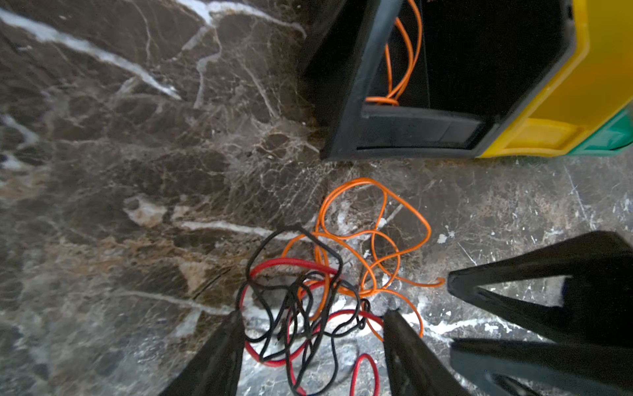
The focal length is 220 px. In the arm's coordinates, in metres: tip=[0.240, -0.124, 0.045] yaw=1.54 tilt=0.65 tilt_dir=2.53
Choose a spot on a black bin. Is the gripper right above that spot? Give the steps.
Black bin: at (411, 131)
Spot straight below the gripper: (285, 294)
Offset right in the image ≈ 0.057 m
Offset up in the image ≈ 0.086 m
Image right, in the arm's axes = (cos(yaw), sin(yaw)) = (cos(1.54), sin(1.54)) = (0.031, 1.000)
Image up, in the arm's axes = (-sin(yaw), cos(yaw)) = (-1.000, 0.031)
Move = offset right · image right + offset up · image up = 0.057 · (0.031, 1.000) + 0.086 · (-1.000, 0.031) = (-0.084, 0.060) m
Goal = tip + move = (0.240, -0.124) + (-0.084, 0.060) = (0.156, -0.064) m
Length of the move = √((-0.084)² + 0.060²) = 0.103 m
Lined up (within 0.02 m)? 0.103 ≥ 0.02, so no
